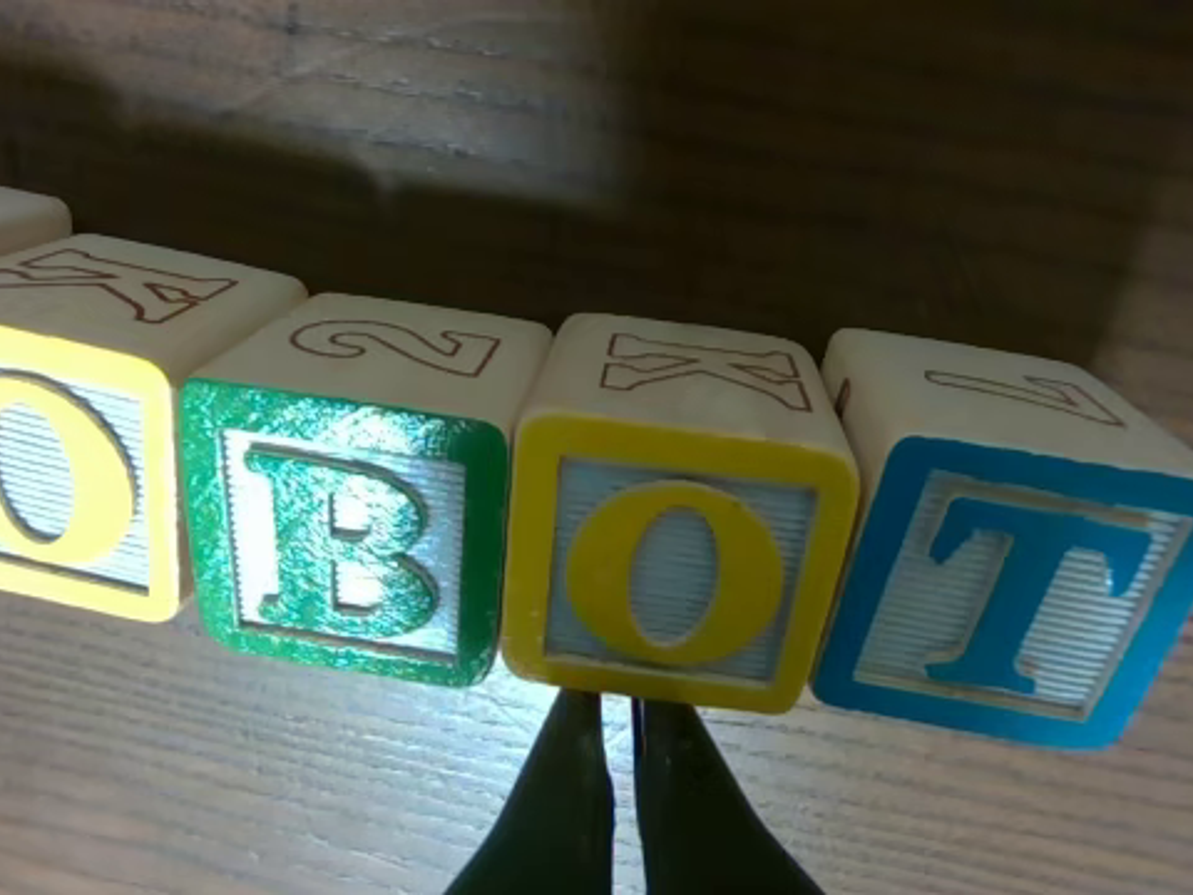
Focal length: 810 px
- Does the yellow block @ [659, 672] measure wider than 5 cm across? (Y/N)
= N.
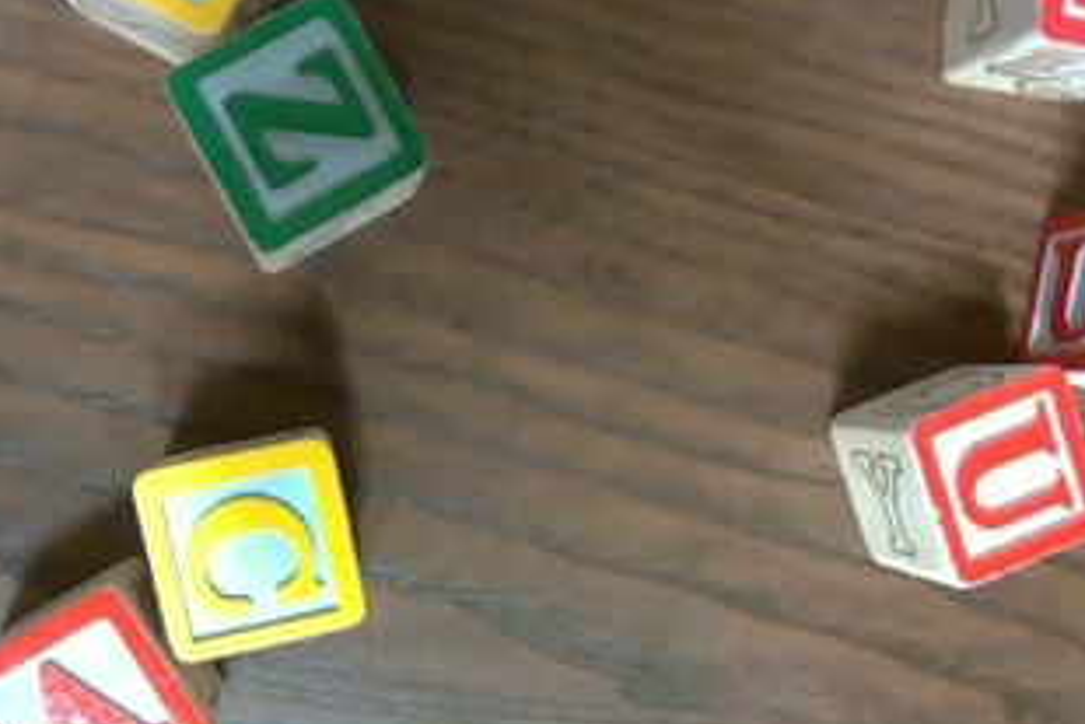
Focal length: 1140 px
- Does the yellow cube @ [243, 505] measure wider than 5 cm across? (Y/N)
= N.
